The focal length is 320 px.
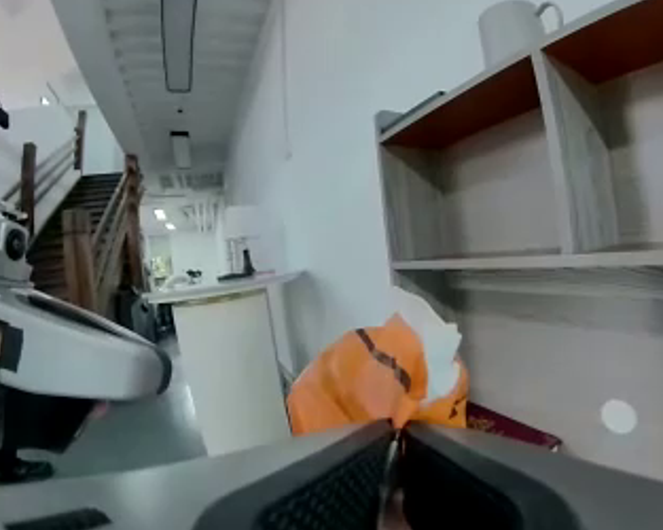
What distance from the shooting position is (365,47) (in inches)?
30.61

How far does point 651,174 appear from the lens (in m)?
0.232

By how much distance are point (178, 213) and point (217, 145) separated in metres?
1.006

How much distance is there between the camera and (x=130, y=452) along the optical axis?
1.712 metres

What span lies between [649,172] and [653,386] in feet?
0.839

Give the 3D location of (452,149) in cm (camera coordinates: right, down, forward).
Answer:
(21.1, -21.2, 52.9)

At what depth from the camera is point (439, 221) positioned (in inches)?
21.82

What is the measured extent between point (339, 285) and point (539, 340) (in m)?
0.745

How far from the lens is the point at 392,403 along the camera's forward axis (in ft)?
0.357

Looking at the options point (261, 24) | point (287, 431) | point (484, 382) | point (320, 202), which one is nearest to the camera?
point (484, 382)

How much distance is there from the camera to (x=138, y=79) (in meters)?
2.624

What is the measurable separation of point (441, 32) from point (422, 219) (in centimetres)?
37.1

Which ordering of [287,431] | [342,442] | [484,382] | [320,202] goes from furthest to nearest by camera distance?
1. [320,202]
2. [287,431]
3. [484,382]
4. [342,442]

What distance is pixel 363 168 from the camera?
851 mm

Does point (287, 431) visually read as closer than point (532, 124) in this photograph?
No

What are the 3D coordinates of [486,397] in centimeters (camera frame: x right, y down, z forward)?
(27.2, 24.4, 50.7)

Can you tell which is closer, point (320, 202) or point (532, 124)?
point (532, 124)

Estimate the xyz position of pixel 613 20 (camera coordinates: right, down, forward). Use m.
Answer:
(0.222, -0.214, 0.162)

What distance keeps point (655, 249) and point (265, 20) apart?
2581mm

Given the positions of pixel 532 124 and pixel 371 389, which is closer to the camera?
pixel 371 389

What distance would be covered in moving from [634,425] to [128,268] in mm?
4285

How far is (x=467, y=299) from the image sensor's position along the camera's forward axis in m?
0.530

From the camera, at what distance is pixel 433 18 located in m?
0.525
